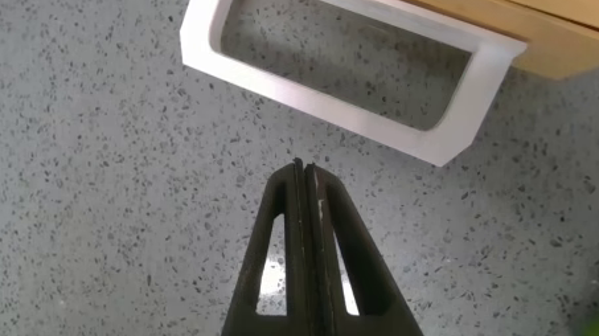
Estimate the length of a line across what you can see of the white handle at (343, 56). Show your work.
Real size ≈ 14.4 cm
Opposite edges: (189, 3), (488, 106)
Size in pixels = √((488 - 189)² + (106 - 3)²) = 316 px
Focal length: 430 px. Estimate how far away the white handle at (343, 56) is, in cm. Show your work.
Depth = focal length · real size / size in pixels = 430 · 14.4 / 316 = 19.6 cm
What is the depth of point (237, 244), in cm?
26.0
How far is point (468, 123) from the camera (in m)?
0.182
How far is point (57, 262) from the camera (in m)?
0.295
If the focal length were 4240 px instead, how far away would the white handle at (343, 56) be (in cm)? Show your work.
Depth = focal length · real size / size in pixels = 4240 · 14.4 / 316 = 193.2 cm
